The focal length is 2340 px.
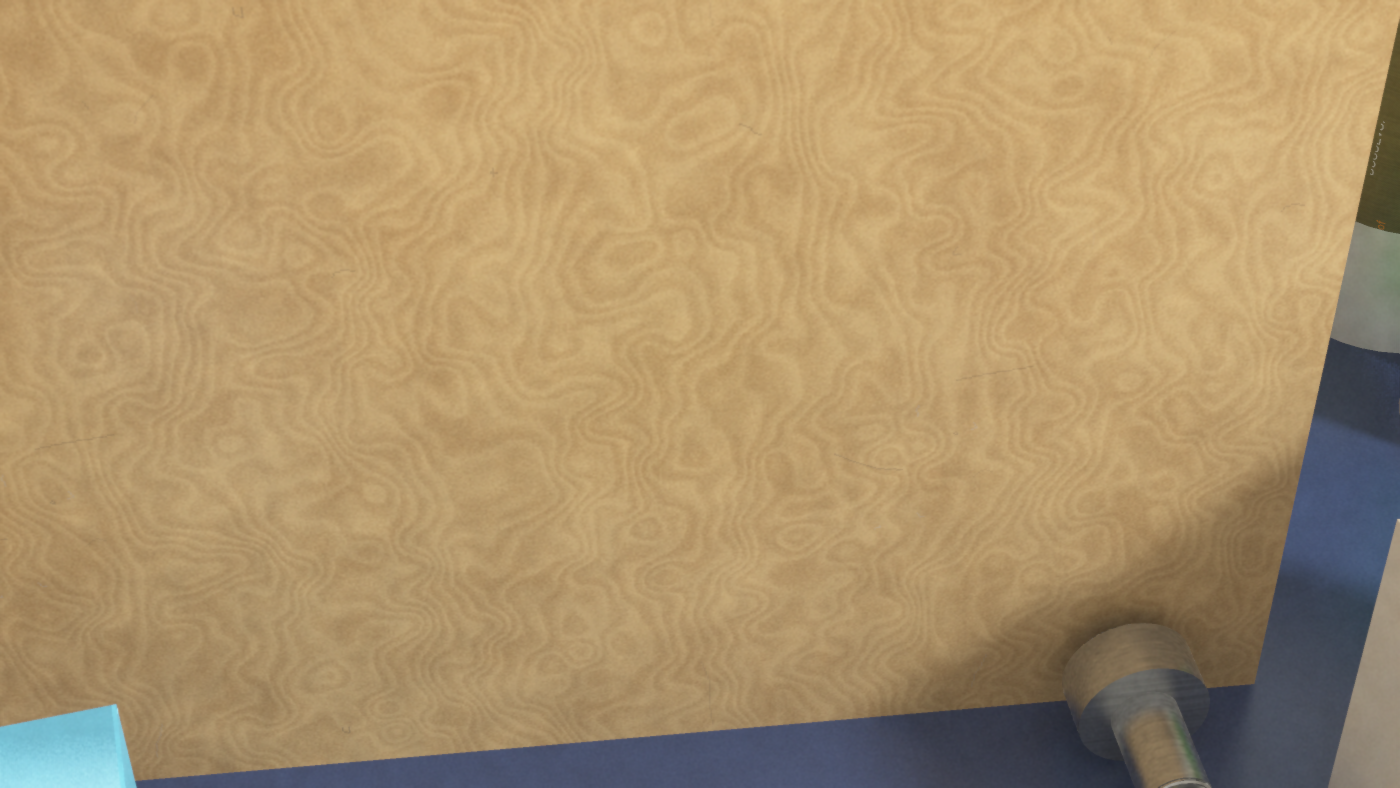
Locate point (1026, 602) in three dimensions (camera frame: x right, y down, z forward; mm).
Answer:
(74, 47, 527)

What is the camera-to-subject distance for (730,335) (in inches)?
18.41

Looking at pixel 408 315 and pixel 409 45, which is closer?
pixel 409 45

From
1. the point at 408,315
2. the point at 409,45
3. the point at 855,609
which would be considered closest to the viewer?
the point at 409,45

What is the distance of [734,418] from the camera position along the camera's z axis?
1.581ft

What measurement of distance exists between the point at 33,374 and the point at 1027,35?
20.1 cm

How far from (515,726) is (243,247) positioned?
0.15 meters

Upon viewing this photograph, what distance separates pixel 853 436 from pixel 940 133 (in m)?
0.08

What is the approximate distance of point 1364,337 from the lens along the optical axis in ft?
2.12

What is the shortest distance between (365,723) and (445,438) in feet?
0.28

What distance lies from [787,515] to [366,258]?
11.2cm

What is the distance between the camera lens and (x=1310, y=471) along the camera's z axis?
24.05 inches

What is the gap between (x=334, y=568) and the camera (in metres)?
0.50

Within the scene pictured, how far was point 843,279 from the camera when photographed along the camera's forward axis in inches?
18.17

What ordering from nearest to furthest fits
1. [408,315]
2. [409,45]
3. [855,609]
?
[409,45], [408,315], [855,609]

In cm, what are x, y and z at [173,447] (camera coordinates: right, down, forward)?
(-10.6, 1.1, 47.0)

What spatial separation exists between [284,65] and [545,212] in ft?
0.19

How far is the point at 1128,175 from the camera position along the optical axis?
45.3 centimetres

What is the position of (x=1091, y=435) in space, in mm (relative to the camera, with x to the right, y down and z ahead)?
(83, 9, 496)

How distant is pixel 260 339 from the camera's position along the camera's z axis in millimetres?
455

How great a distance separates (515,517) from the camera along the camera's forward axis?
19.40 inches

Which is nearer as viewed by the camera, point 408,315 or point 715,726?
point 408,315
